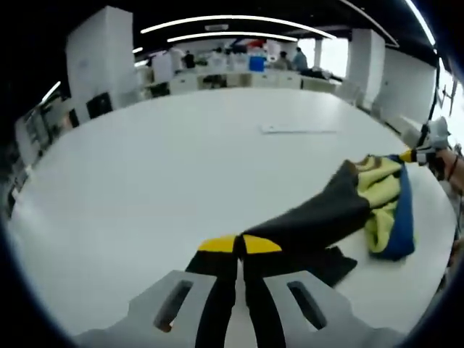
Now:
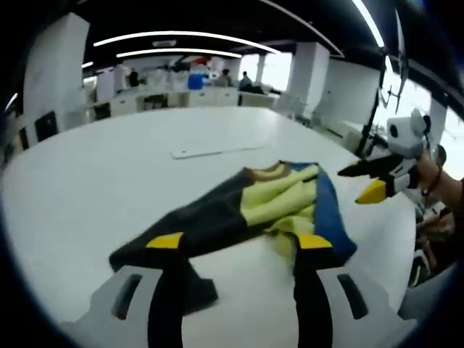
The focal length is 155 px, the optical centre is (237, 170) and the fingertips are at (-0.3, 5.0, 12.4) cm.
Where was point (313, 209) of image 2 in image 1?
[395, 205]
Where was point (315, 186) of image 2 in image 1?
[399, 181]
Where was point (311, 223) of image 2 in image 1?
[392, 218]
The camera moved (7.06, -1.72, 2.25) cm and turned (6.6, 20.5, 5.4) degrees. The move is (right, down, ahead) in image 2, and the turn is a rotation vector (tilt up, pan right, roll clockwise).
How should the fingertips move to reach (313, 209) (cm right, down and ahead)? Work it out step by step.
Match in image 1: (395, 205)
Lens distortion: too large to triangulate
Depth by eye ≈ 21.5 cm
Right of the camera ≈ 11.9 cm
Down from the camera ≈ 6.1 cm
From the fingertips = (right, down, depth) - fingertips = (11.9, 6.1, 21.5) - (-0.3, 5.0, 12.4) = (12.2, 1.1, 9.1) cm
Between the fingers? no
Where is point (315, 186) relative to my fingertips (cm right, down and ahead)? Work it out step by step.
Match in image 1: (399, 181)
Lens distortion: too large to triangulate
Depth by eye ≈ 26.4 cm
Right of the camera ≈ 14.6 cm
Down from the camera ≈ 3.0 cm
From the fingertips = (right, down, depth) - fingertips = (14.6, 3.0, 26.4) - (-0.3, 5.0, 12.4) = (14.9, -2.0, 14.0) cm
Between the fingers? no
